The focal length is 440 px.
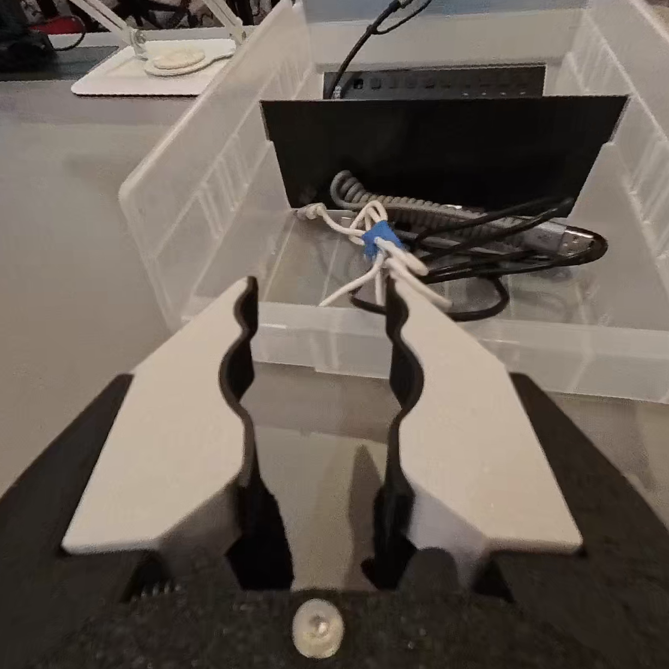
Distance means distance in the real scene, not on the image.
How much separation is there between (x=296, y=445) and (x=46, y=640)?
147mm

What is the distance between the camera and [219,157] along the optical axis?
21.4 centimetres

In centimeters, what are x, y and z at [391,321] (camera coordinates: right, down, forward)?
(1.6, -0.4, 12.6)

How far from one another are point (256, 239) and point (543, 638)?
0.777 feet

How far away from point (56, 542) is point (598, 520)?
0.078 m

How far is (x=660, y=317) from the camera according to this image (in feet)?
0.582

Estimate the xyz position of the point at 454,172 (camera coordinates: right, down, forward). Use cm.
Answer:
(7.3, -10.0, 26.8)

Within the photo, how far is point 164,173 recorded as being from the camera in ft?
0.572

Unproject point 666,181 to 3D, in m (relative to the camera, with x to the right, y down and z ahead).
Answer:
(0.139, -0.065, 0.186)

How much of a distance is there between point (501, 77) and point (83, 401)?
13.81 inches

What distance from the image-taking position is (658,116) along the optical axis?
0.199 m

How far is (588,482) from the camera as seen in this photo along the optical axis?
0.071 meters

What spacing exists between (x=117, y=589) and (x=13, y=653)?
1.2 cm

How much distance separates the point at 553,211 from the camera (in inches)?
9.53

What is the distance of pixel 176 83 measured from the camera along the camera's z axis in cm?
47.9

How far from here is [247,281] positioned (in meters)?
0.127

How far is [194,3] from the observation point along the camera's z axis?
3019mm
